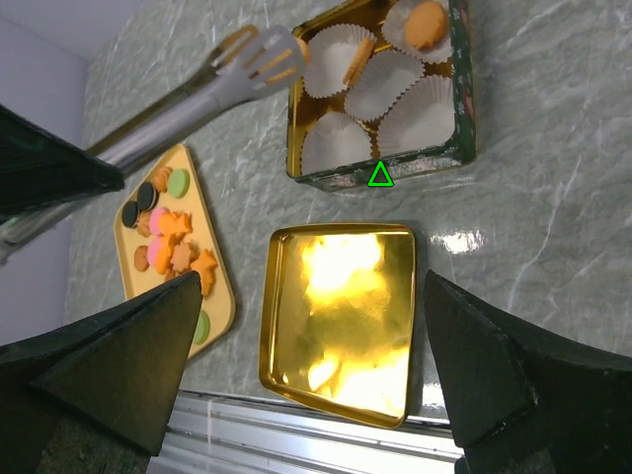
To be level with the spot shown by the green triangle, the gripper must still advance 185 mm.
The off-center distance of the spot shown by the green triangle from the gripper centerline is 55 mm right.
